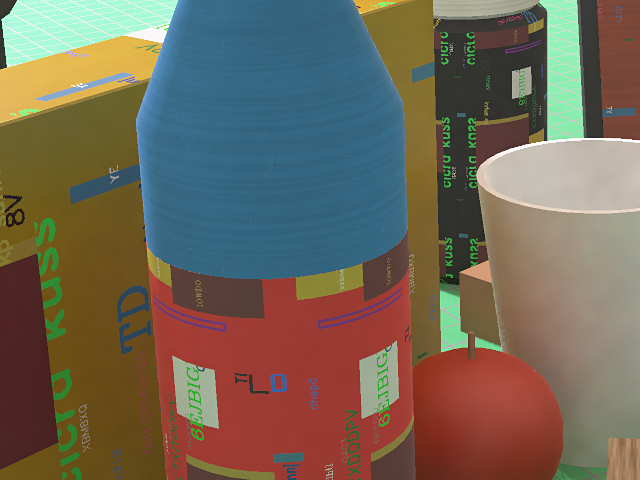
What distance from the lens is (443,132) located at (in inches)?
32.38

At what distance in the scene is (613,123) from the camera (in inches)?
36.75

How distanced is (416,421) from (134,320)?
0.363 ft

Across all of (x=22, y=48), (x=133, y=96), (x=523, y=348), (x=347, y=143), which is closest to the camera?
(x=347, y=143)

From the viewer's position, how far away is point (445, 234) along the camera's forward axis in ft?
2.758

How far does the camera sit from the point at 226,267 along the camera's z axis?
472 millimetres

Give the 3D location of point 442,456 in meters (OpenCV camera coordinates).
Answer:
(0.043, 0.076, 0.610)

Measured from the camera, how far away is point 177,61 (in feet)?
1.544

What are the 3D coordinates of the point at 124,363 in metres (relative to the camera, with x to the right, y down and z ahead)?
(-0.065, 0.041, 0.575)

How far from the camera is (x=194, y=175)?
46.6 cm

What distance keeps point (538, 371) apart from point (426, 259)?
2.47 inches

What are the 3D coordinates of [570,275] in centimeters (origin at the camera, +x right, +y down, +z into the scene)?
(9.2, 1.3, 63.8)

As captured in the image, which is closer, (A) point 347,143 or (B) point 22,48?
(A) point 347,143

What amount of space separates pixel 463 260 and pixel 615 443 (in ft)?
0.905

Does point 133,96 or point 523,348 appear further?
point 523,348

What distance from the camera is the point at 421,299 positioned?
2.258 feet

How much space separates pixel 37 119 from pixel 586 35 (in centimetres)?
46.8

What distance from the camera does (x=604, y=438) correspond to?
0.668 meters

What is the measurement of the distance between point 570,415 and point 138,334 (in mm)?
183

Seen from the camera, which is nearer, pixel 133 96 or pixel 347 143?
pixel 347 143

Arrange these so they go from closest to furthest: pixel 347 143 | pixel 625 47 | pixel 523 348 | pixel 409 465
pixel 347 143 < pixel 409 465 < pixel 523 348 < pixel 625 47

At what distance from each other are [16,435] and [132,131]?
4.05 inches

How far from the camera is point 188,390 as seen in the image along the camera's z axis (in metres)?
0.495
